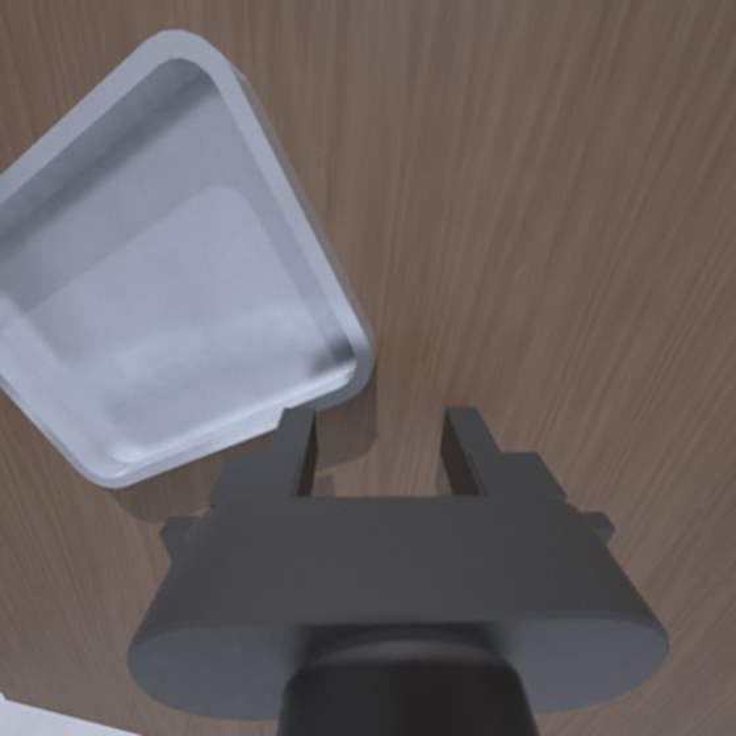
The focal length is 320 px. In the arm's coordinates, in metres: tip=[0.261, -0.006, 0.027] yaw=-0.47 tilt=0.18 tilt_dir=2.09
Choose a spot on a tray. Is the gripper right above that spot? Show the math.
Tray: at (168, 272)
Going straight down, the gripper lands at: (382, 414)
Gap right in the picture: about -0.087 m
Gap up in the picture: about 0.059 m
Picture right, in the arm's axes = (cos(yaw), sin(yaw)) = (cos(-0.47), sin(-0.47)) = (0.892, -0.453)
Picture up, in the arm's axes = (-sin(yaw), cos(yaw)) = (0.453, 0.892)
Move = gap right * picture right + gap up * picture up = -0.087 * (0.892, -0.453) + 0.059 * (0.453, 0.892) = (-0.051, 0.092) m
New position = tip + move = (0.261, -0.006) + (-0.051, 0.092) = (0.210, 0.086) m
Distance to move = sqrt((-0.051)^2 + 0.092^2) = 0.105 m
Lined up (within 0.02 m)? 0.105 >= 0.02, so no
